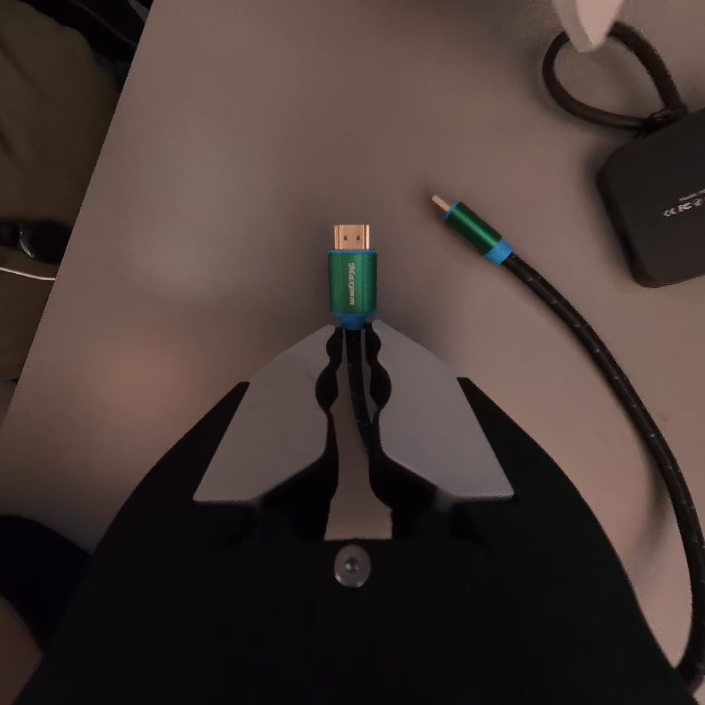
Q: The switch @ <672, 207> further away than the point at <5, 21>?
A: no
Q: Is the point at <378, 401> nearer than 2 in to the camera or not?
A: no
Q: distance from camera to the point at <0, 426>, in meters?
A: 0.342 m
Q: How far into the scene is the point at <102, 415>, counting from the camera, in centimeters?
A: 19.0 cm
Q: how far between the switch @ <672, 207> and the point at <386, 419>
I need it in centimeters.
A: 14.6 cm
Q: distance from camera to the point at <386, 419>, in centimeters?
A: 8.2 cm
